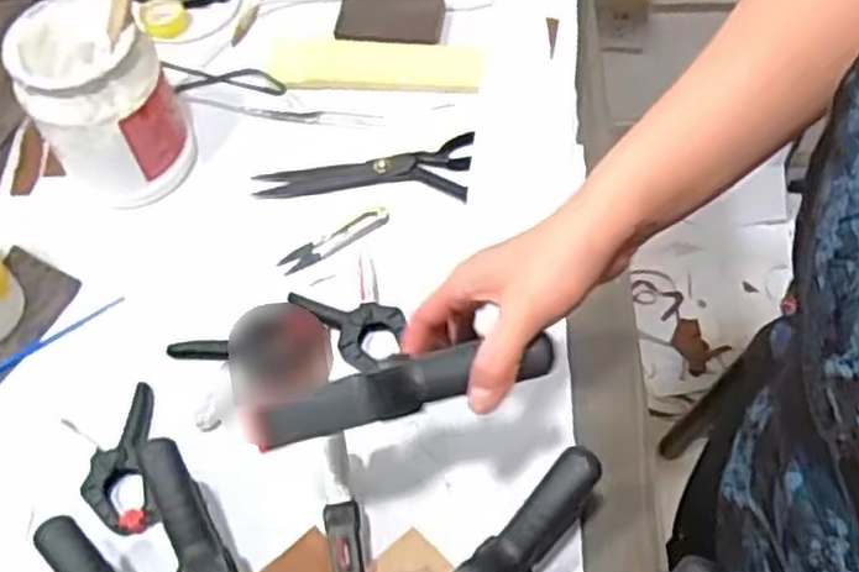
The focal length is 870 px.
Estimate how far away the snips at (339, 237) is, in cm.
75.5
